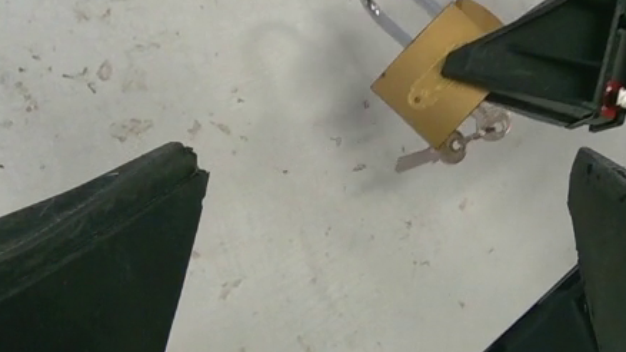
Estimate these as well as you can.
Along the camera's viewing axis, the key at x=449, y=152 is 33.8 cm out.
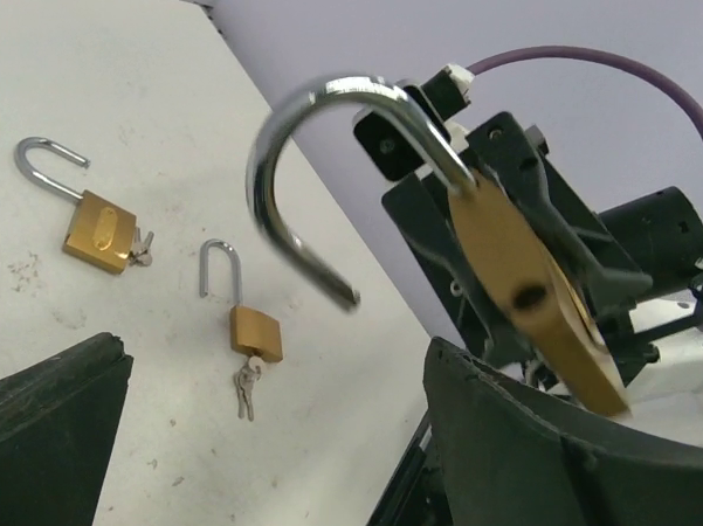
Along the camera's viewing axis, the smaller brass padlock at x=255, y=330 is 49.4 cm out.
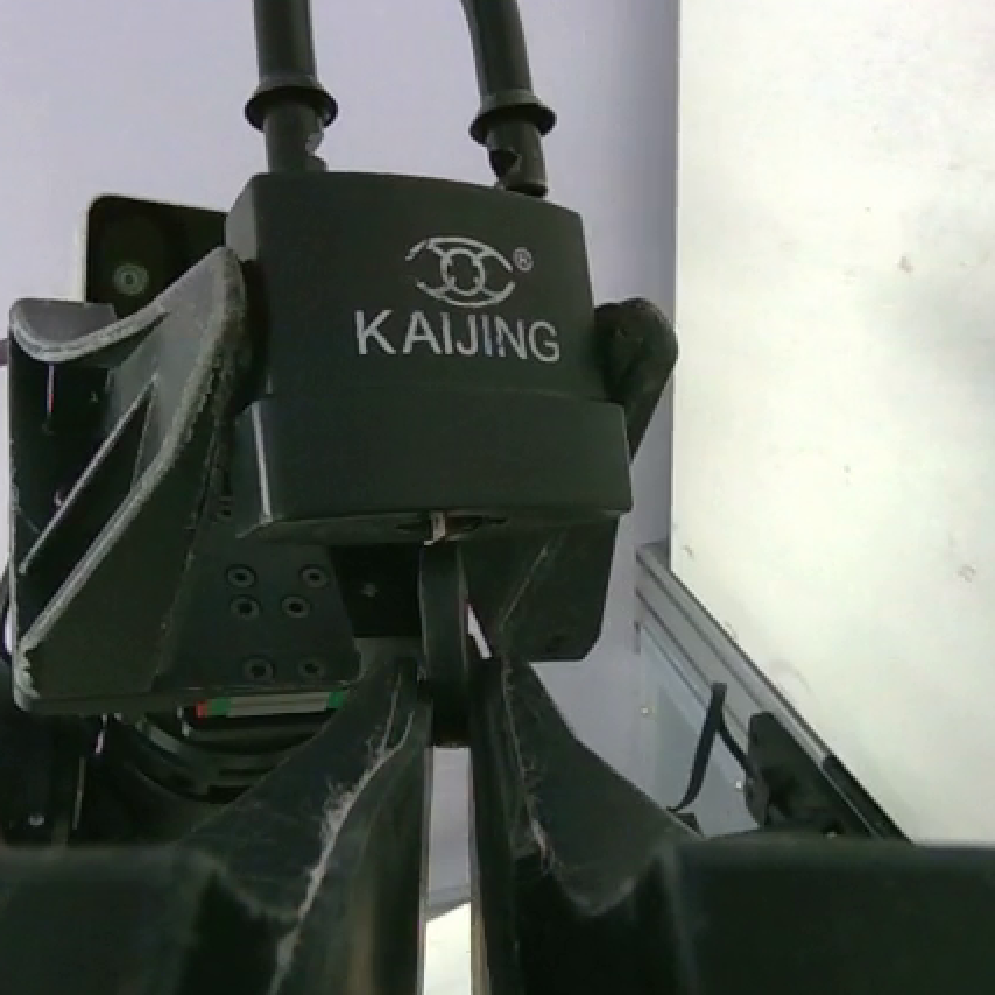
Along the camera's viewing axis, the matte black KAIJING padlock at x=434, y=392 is 13.3 cm out.
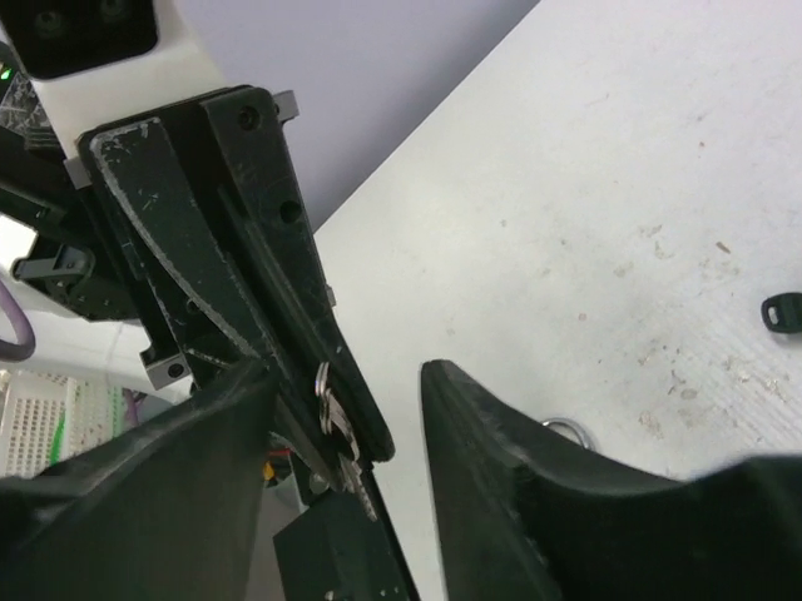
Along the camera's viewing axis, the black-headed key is 33.2 cm out.
